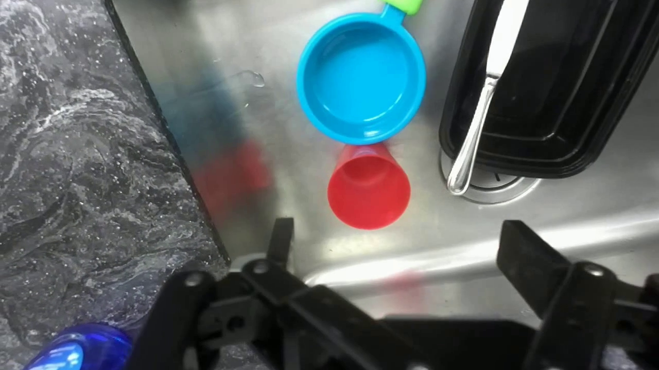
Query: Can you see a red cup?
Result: Yep
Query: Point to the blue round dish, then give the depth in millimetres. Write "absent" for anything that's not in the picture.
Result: <361, 77>, 374 mm
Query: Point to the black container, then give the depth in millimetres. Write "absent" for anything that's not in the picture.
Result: <556, 108>, 382 mm
